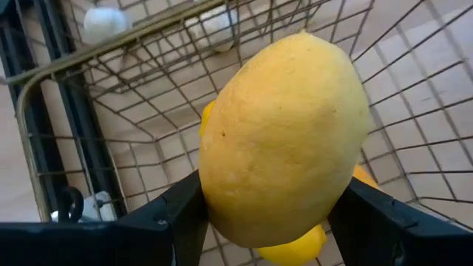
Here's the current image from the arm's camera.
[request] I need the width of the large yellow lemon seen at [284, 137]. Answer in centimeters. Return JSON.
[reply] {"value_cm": 4.8}
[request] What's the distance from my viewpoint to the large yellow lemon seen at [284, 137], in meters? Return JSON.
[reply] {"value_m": 0.066}
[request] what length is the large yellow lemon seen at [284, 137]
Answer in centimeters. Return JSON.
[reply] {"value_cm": 7.4}
